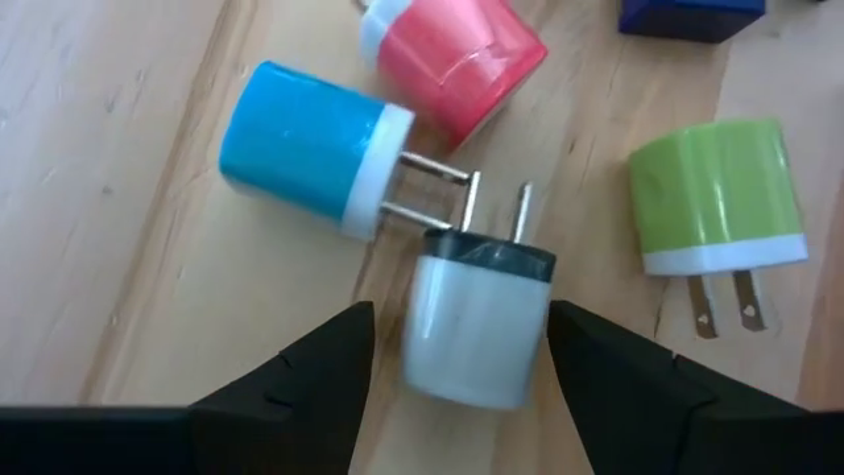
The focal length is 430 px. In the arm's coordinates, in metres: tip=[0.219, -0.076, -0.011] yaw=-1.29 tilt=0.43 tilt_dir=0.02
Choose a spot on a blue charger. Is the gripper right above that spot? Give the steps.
Blue charger: at (306, 143)
Where the gripper would land: (465, 316)
Offset right in the image ≈ -0.036 m
Offset up in the image ≈ 0.036 m
Image right, in the arm's axes = (cos(yaw), sin(yaw)) = (cos(-1.29), sin(-1.29)) = (0.277, -0.961)
Image up, in the arm's axes = (-sin(yaw), cos(yaw)) = (0.961, 0.277)
Move = offset right * image right + offset up * image up = -0.036 * (0.277, -0.961) + 0.036 * (0.961, 0.277) = (0.025, 0.045) m
Goal = tip + move = (0.219, -0.076) + (0.025, 0.045) = (0.244, -0.031) m
Length of the move = sqrt(0.025^2 + 0.045^2) = 0.051 m
Lined up (within 0.02 m)? 0.051 >= 0.02, so no
